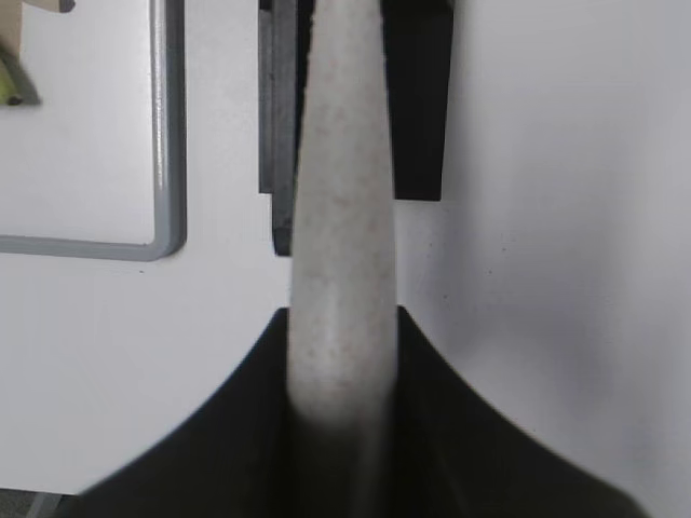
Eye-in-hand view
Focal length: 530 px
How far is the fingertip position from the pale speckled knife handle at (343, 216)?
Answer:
about 0.051 m
